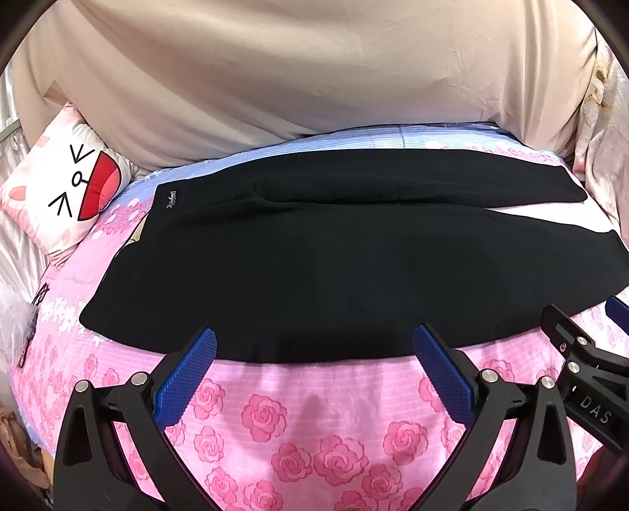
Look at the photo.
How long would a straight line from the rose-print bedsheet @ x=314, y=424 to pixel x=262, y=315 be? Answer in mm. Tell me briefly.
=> Estimated: 106mm.
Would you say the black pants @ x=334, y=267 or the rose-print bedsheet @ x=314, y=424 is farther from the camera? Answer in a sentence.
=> It's the black pants.
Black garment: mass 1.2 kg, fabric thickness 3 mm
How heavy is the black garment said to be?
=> The black garment is listed at 1.2 kg.
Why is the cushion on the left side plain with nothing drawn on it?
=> It isn't plain; it has a cartoon face with a big open red mouth.
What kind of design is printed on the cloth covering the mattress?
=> It has a floral design with pink roses.
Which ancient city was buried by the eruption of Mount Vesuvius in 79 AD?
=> Pompeii
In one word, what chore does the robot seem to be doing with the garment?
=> Folding
